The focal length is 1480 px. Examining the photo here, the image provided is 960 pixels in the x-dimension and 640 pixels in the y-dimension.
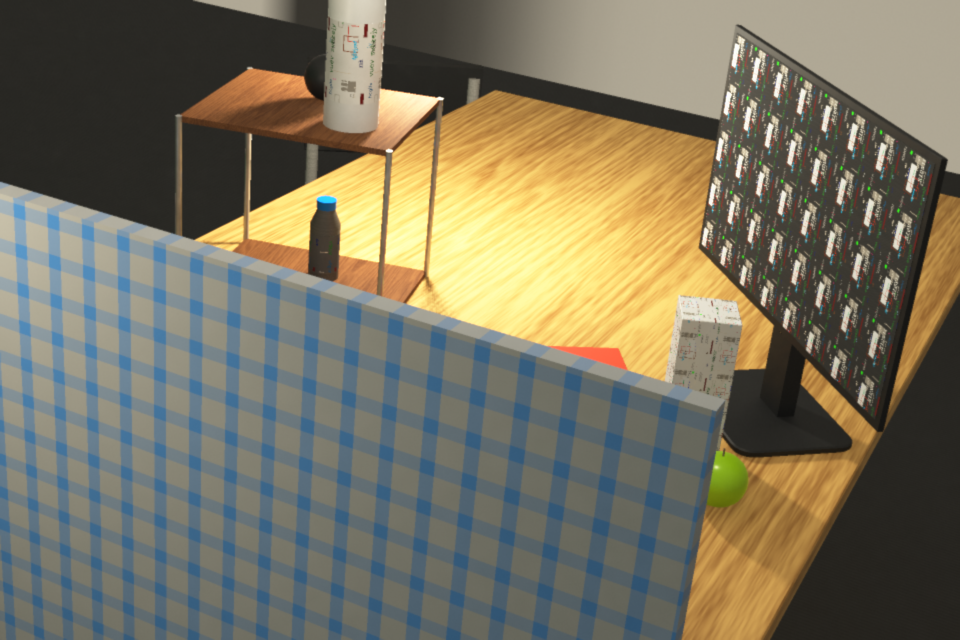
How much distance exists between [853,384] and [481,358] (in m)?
0.81

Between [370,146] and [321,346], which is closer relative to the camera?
[321,346]

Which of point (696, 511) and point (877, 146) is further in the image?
point (877, 146)

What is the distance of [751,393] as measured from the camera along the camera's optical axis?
2024mm

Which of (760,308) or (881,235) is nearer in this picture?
(881,235)

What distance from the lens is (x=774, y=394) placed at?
6.473 feet

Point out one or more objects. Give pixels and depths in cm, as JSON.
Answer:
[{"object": "bottle", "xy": [324, 240], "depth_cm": 220.1}]

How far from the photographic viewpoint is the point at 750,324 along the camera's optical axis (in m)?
2.25

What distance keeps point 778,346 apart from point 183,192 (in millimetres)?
3332

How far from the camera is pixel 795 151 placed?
1874mm

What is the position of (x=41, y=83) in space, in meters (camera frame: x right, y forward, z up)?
(-1.739, 5.871, 0.938)

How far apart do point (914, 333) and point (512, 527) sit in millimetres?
1338

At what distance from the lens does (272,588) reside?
1.25 metres

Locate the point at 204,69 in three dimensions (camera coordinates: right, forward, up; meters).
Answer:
(-1.161, 6.240, 1.056)

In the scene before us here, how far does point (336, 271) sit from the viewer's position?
2236 millimetres

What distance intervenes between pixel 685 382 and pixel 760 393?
25.8cm

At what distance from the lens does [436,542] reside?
1.15 m

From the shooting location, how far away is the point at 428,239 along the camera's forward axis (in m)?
2.28
